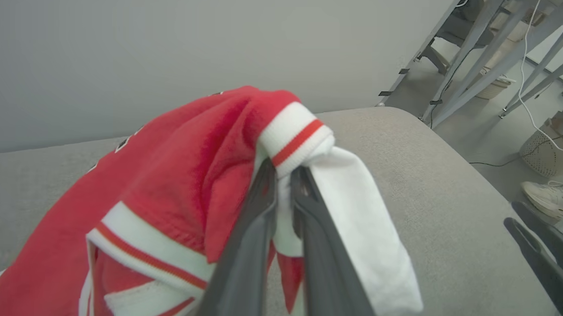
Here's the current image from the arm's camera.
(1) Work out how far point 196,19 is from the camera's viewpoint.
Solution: 40.3 cm
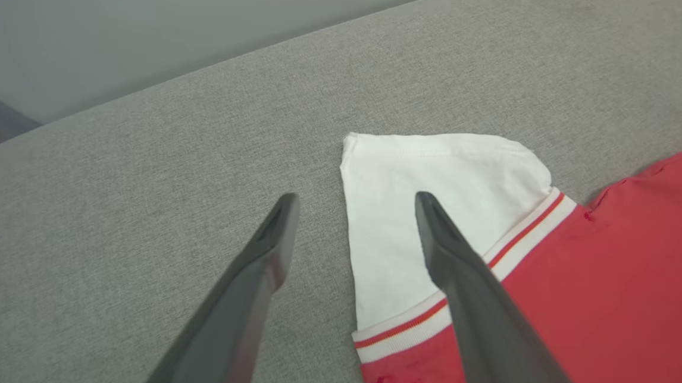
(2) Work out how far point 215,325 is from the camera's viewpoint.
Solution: 6.3 cm
